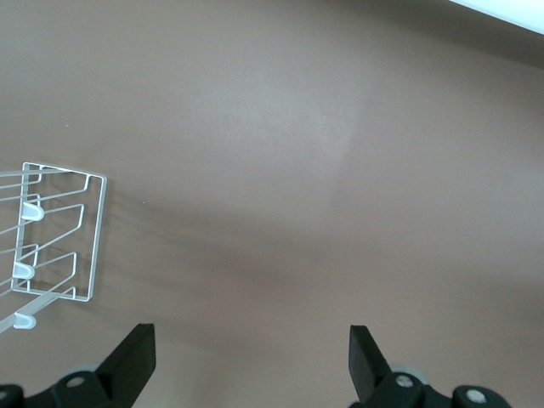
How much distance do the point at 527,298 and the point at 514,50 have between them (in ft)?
1.506

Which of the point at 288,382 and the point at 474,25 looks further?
the point at 288,382

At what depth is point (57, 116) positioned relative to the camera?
54.2 cm

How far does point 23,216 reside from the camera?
1.376ft

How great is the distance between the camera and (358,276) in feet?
2.005

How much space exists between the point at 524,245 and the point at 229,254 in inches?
21.85

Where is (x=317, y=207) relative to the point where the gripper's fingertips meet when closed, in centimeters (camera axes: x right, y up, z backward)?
(8.6, 6.2, -42.3)

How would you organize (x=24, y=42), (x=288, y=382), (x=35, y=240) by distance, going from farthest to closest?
(x=288, y=382) > (x=35, y=240) > (x=24, y=42)

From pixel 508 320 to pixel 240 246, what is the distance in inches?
21.36

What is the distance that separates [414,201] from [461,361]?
1.130 ft

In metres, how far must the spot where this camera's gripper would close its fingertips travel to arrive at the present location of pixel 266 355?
0.514

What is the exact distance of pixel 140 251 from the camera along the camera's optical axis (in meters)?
0.585

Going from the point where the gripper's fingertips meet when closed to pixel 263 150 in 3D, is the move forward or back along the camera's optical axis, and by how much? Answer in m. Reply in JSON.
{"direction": "forward", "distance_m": 0.403}

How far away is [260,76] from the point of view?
21.55 inches

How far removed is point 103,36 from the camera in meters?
0.527

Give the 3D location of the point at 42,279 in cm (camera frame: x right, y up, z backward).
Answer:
(-41.4, -12.8, -58.3)

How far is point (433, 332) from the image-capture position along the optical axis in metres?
0.636

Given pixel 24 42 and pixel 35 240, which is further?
pixel 35 240

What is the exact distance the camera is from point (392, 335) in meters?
0.633

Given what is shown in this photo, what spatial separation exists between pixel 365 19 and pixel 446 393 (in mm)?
723

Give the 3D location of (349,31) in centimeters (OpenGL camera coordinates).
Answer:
(12.4, 29.1, -54.2)

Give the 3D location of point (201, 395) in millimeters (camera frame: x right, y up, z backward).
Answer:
(-142, -366, -636)

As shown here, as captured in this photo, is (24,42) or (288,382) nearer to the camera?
(24,42)

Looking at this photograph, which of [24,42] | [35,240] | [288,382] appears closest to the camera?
[24,42]

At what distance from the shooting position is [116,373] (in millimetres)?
115

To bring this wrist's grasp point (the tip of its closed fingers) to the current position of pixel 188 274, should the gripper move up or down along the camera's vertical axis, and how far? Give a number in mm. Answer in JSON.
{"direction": "down", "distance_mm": 58}

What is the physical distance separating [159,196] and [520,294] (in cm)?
70.4
